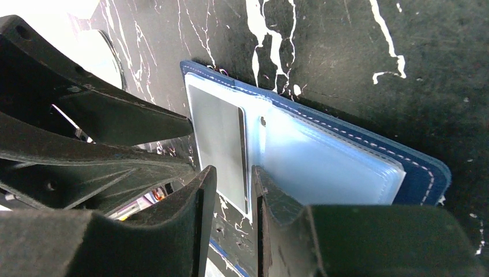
- Which direction and how far sideways to align the fingertips with the card holder near (331,163)? Measure in centimeters.
- right 4.3 cm
- What distance separates the card holder near (331,163) from the camera? Measure in centimeters.
- 10.2 cm
